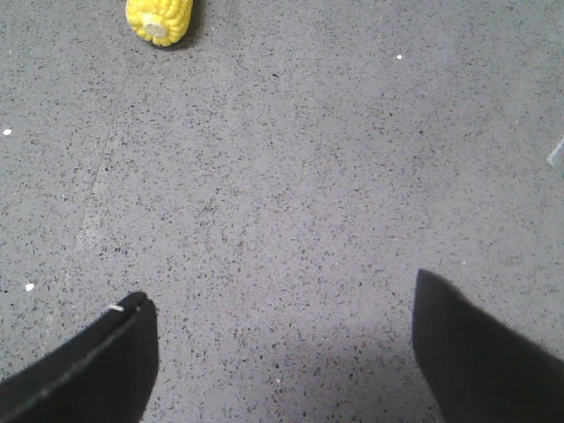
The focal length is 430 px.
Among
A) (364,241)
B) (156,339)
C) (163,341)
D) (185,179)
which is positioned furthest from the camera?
(185,179)

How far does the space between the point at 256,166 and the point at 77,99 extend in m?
0.16

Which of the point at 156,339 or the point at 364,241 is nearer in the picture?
the point at 156,339

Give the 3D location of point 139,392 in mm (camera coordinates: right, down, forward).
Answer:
(-33, 45, 103)

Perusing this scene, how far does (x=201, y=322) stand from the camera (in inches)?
10.26

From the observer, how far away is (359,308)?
0.26 meters

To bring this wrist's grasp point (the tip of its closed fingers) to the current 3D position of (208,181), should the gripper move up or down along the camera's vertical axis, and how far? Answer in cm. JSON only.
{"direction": "up", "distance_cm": 4.6}

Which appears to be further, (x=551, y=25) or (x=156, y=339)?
(x=551, y=25)

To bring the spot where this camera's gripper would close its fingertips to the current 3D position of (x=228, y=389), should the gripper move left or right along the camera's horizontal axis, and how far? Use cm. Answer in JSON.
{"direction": "left", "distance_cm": 3.1}

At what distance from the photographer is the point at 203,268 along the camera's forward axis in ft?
0.91

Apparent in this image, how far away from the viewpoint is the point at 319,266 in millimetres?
278

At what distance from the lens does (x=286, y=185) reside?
0.31 meters

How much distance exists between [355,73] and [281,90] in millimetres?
64

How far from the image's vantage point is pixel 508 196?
302 mm

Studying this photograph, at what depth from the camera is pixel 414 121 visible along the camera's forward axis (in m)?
0.34

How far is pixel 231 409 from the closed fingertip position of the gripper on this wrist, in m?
0.15

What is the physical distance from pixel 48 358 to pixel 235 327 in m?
0.18

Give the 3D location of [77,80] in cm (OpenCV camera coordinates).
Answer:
(-16.7, -10.0, 36.2)

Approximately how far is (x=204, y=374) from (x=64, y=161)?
186mm

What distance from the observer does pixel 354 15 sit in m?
0.40

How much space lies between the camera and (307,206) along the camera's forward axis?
300 mm

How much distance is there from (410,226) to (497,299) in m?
0.07

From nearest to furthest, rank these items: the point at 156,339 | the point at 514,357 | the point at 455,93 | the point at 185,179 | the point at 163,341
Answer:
the point at 514,357, the point at 156,339, the point at 163,341, the point at 185,179, the point at 455,93

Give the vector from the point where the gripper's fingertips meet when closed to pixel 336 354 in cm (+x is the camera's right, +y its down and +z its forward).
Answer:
(3.0, 5.6, 13.4)

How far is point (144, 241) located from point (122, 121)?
10.8 cm

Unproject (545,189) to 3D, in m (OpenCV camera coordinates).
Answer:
(0.185, -0.008, 0.305)
